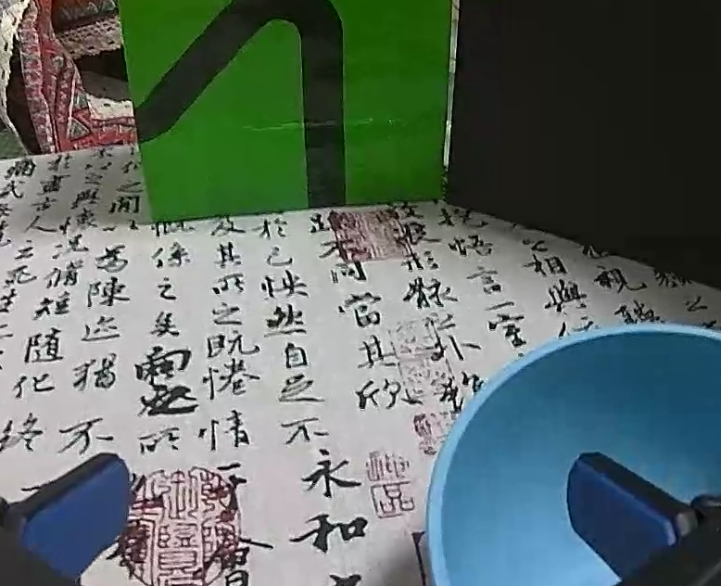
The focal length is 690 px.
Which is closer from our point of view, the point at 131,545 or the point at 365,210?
the point at 131,545

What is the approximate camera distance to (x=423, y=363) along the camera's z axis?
307 millimetres

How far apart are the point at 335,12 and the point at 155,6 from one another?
9.4 centimetres

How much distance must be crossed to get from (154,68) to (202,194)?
0.081 m

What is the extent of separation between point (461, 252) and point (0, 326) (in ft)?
0.818

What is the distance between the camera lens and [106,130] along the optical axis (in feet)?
2.545

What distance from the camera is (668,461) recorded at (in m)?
0.225

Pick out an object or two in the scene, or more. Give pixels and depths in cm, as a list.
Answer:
- counter [6, 340]: 31.5 cm

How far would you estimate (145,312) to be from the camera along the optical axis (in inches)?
13.13

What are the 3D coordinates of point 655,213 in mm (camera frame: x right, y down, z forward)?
(159, -43, 349)

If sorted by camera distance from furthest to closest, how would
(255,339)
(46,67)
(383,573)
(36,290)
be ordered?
(46,67) > (36,290) > (255,339) > (383,573)

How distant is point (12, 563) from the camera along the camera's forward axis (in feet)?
0.250

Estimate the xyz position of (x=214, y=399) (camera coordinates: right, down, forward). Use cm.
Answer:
(-6.2, 4.5, 28.8)

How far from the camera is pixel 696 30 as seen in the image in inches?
11.28

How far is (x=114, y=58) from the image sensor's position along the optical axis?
2.971ft

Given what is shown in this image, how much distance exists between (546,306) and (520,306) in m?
0.014

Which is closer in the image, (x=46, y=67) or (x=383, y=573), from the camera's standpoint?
(x=383, y=573)

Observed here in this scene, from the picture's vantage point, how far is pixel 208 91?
359 mm
